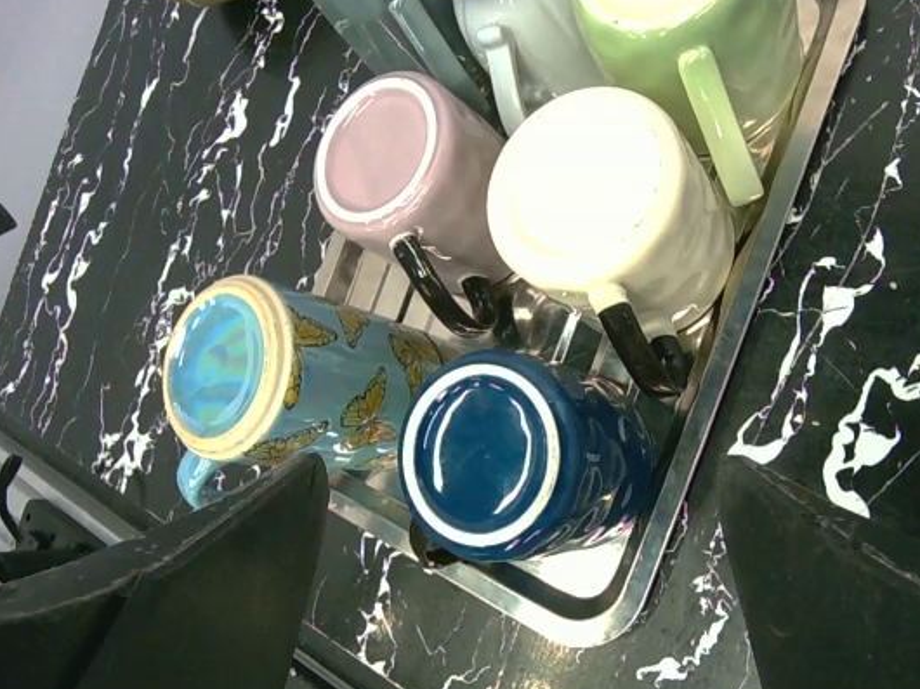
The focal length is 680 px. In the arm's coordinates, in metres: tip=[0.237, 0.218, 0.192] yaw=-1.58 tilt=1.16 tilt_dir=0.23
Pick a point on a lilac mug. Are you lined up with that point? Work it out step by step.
Lilac mug: at (407, 157)
Going straight down, the gripper lands at: (716, 503)
Gap right in the picture ~ -0.103 m
Gap up in the picture ~ 0.151 m
Picture right, in the arm's axes = (cos(yaw), sin(yaw)) = (cos(-1.58), sin(-1.58)) = (-0.009, -1.000)
Picture up, in the arm's axes = (-sin(yaw), cos(yaw)) = (1.000, -0.009)
Move = gap right * picture right + gap up * picture up = -0.103 * (-0.009, -1.000) + 0.151 * (1.000, -0.009) = (0.152, 0.102) m
Target = tip + move = (0.237, 0.218) + (0.152, 0.102) = (0.389, 0.320) m
Length of the move = sqrt(0.152**2 + 0.102**2) = 0.183 m
Lined up (within 0.02 m)? 0.183 >= 0.02, so no
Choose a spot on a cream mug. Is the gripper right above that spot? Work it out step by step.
Cream mug: at (608, 214)
Going straight down, the gripper lands at: (716, 503)
Gap right in the picture ~ -0.011 m
Gap up in the picture ~ 0.102 m
Picture right, in the arm's axes = (cos(yaw), sin(yaw)) = (cos(-1.58), sin(-1.58)) = (-0.009, -1.000)
Picture up, in the arm's axes = (-sin(yaw), cos(yaw)) = (1.000, -0.009)
Move = gap right * picture right + gap up * picture up = -0.011 * (-0.009, -1.000) + 0.102 * (1.000, -0.009) = (0.102, 0.010) m
Target = tip + move = (0.237, 0.218) + (0.102, 0.010) = (0.339, 0.228) m
Length of the move = sqrt(0.102**2 + 0.010**2) = 0.102 m
Lined up (within 0.02 m)? 0.102 >= 0.02, so no
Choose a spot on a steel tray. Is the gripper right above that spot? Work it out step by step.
Steel tray: at (580, 599)
Going straight down, the gripper lands at: (716, 503)
Gap right in the picture ~ -0.067 m
Gap up in the picture ~ -0.043 m
Picture right, in the arm's axes = (cos(yaw), sin(yaw)) = (cos(-1.58), sin(-1.58)) = (-0.009, -1.000)
Picture up, in the arm's axes = (-sin(yaw), cos(yaw)) = (1.000, -0.009)
Move = gap right * picture right + gap up * picture up = -0.067 * (-0.009, -1.000) + (-0.043) * (1.000, -0.009) = (-0.042, 0.067) m
Target = tip + move = (0.237, 0.218) + (-0.042, 0.067) = (0.195, 0.285) m
Length of the move = sqrt((-0.042)**2 + 0.067**2) = 0.079 m
Lined up (within 0.02 m)? 0.079 >= 0.02, so no
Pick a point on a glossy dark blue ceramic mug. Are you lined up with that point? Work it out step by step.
Glossy dark blue ceramic mug: at (523, 453)
Going straight down, the gripper lands at: (716, 503)
Gap right in the picture ~ -0.050 m
Gap up in the picture ~ 0.017 m
Picture right, in the arm's axes = (cos(yaw), sin(yaw)) = (cos(-1.58), sin(-1.58)) = (-0.009, -1.000)
Picture up, in the arm's axes = (-sin(yaw), cos(yaw)) = (1.000, -0.009)
Move = gap right * picture right + gap up * picture up = -0.050 * (-0.009, -1.000) + 0.017 * (1.000, -0.009) = (0.017, 0.050) m
Target = tip + move = (0.237, 0.218) + (0.017, 0.050) = (0.254, 0.268) m
Length of the move = sqrt(0.017**2 + 0.050**2) = 0.053 m
Lined up (within 0.02 m)? 0.053 >= 0.02, so no
